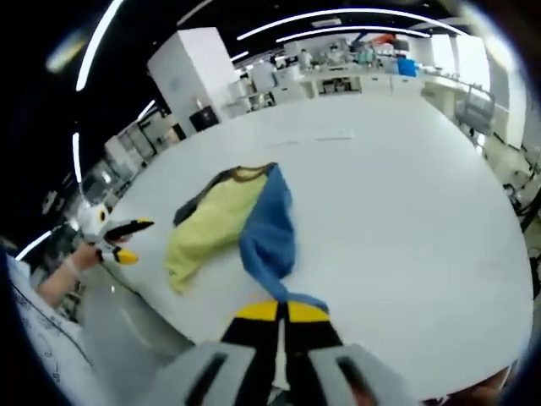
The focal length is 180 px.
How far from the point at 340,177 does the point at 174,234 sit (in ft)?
1.252

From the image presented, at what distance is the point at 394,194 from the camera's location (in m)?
0.278

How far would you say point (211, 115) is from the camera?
2307 millimetres

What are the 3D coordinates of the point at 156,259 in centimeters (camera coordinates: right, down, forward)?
(-33.1, 11.1, 38.8)

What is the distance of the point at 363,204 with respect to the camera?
28.9 centimetres

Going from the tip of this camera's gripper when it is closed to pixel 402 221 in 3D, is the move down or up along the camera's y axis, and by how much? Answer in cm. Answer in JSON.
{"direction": "up", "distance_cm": 5.0}

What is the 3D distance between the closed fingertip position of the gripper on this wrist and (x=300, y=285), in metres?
0.117

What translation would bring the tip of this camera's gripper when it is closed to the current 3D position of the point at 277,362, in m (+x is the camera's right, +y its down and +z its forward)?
(-0.013, 0.129, 0.044)

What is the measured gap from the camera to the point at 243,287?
0.264m

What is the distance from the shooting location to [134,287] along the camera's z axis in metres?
0.352

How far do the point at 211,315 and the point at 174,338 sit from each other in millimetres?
103

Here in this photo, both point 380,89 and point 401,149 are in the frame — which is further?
point 380,89

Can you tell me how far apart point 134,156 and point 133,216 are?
5846mm

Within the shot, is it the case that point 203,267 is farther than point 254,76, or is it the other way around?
point 254,76

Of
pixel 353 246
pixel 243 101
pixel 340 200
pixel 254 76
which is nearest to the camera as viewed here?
pixel 353 246

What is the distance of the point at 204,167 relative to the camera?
2.174 feet

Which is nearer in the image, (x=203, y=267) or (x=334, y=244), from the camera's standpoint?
(x=334, y=244)

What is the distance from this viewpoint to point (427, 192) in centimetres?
25.0

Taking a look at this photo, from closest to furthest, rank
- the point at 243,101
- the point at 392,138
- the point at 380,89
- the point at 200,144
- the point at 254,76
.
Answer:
1. the point at 392,138
2. the point at 200,144
3. the point at 380,89
4. the point at 254,76
5. the point at 243,101

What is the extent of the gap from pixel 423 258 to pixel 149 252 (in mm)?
645

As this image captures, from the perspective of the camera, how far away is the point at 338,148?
42.9 cm

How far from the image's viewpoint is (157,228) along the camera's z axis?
489 mm

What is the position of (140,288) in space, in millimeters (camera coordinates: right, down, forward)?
(-371, 187, 341)

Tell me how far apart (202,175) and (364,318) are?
650 mm

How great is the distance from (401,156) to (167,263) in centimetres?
57.1

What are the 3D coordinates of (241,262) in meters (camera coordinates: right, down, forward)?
(-0.066, 0.077, 0.297)

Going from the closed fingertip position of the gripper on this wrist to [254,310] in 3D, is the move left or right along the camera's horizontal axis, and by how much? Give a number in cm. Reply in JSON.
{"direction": "left", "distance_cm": 2.6}
